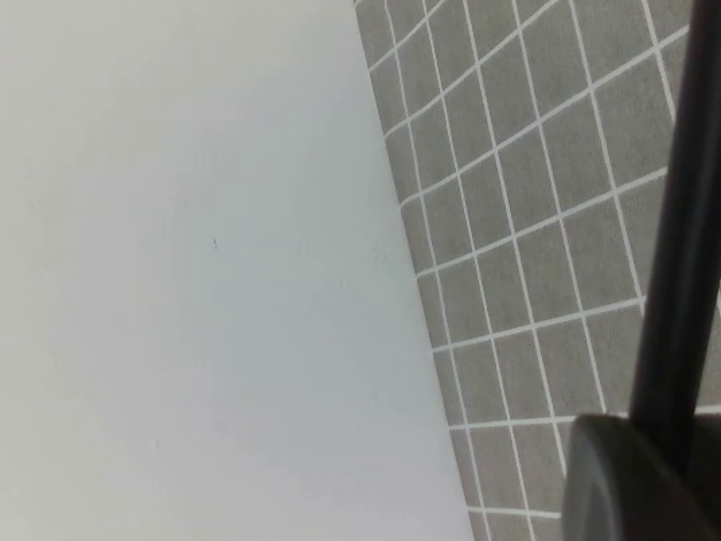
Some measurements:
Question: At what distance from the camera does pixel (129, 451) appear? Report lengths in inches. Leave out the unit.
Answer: 18.2

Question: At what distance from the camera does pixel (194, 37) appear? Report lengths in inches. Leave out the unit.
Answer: 21.4

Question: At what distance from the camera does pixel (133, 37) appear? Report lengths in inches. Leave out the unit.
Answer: 20.6

